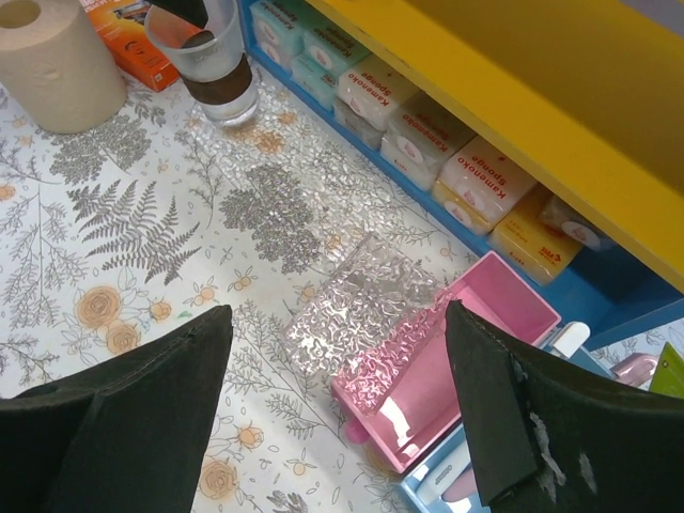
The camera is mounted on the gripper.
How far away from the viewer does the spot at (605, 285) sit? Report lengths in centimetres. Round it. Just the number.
39
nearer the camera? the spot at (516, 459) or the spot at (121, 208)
spot at (516, 459)
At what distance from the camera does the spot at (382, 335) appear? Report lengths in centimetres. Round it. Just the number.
28
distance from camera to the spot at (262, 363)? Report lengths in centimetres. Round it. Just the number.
37
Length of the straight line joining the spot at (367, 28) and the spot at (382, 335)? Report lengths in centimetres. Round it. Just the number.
25
